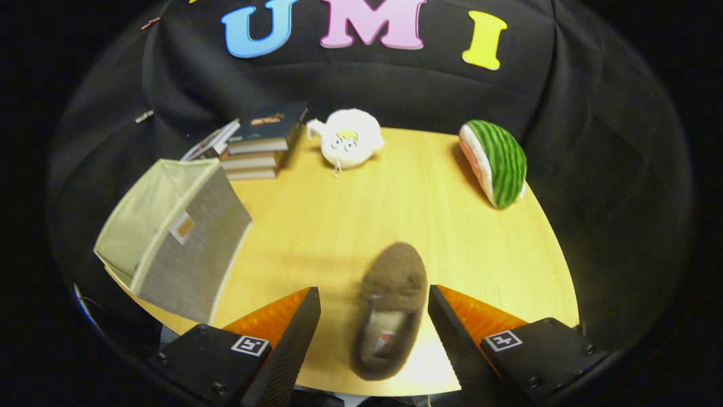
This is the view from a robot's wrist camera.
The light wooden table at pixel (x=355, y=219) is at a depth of 433 mm.
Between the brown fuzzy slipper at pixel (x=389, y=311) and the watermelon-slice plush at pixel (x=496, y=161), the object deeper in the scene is the watermelon-slice plush.
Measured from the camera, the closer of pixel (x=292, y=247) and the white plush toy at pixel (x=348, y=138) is pixel (x=292, y=247).
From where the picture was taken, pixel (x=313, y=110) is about 795 mm away.
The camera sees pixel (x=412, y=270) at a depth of 277 mm.
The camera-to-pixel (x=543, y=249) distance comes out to 338 mm.
